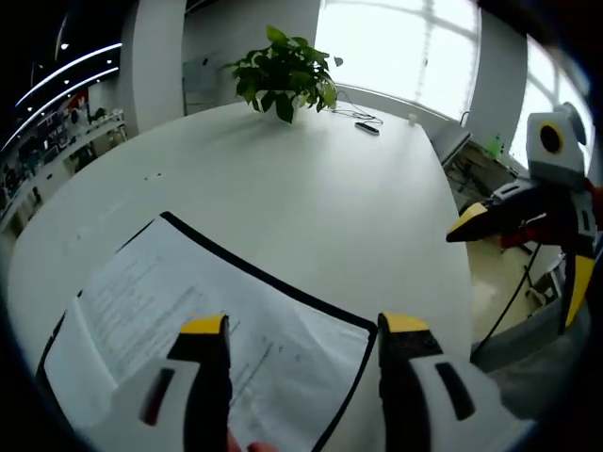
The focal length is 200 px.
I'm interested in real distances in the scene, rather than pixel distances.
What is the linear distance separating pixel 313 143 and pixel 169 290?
469 mm

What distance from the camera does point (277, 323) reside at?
150mm

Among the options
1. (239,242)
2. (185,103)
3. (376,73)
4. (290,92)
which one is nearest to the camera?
(239,242)

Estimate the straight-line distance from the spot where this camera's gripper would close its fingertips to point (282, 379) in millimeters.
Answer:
59

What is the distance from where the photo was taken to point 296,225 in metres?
0.255

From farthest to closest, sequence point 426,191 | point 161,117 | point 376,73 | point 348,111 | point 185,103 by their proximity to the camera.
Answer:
point 185,103
point 161,117
point 376,73
point 348,111
point 426,191

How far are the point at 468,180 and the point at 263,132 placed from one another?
6.874 feet

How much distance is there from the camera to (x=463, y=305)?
175mm

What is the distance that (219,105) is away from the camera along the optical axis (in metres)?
2.347

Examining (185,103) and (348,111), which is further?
(185,103)

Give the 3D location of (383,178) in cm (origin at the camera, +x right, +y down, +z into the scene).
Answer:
(16.9, -10.1, 38.7)

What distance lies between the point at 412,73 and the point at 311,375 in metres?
2.347

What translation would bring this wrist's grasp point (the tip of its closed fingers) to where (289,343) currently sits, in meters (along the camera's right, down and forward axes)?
(-0.015, 0.034, 0.022)

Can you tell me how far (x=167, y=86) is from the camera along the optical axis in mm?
1585

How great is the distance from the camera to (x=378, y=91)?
1.640m

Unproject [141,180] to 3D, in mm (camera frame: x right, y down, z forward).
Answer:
(-350, -99, 315)

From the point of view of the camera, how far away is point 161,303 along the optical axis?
145 millimetres

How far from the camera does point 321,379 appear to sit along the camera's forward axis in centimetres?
11.5

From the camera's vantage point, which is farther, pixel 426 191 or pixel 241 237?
pixel 426 191

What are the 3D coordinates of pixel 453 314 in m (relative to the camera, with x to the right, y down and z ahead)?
(0.178, 0.104, 0.168)

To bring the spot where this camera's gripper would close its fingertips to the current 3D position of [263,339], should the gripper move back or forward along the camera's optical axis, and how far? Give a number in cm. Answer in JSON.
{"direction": "forward", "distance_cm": 2.3}

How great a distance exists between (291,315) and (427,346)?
0.115 meters

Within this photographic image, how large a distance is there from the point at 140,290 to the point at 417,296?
304 mm

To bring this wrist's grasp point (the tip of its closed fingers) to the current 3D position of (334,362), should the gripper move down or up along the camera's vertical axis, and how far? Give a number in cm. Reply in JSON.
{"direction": "down", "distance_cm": 4.7}

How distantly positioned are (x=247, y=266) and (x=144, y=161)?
46.4cm

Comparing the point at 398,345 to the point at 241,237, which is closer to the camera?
the point at 398,345

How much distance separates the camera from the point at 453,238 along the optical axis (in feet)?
0.438
